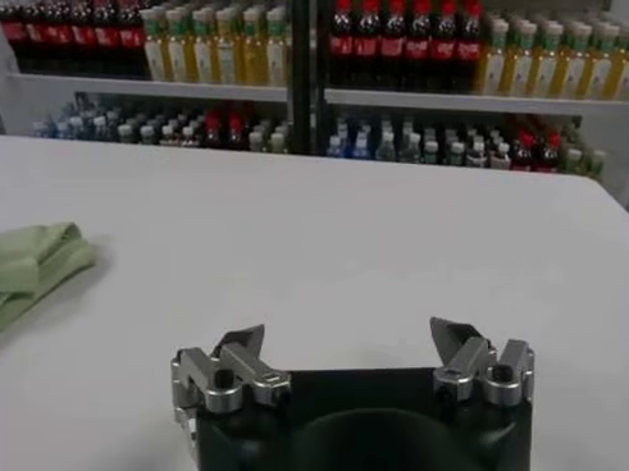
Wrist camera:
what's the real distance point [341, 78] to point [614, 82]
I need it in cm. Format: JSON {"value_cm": 74.9}
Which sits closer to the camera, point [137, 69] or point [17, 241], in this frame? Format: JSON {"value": "point [17, 241]"}
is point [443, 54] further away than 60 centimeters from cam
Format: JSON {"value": true}
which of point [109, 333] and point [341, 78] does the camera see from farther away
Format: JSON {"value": "point [341, 78]"}
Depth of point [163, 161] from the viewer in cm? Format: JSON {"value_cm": 58.5}
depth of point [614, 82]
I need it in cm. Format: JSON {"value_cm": 110.9}
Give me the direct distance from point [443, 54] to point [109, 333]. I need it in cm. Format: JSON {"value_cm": 113.0}
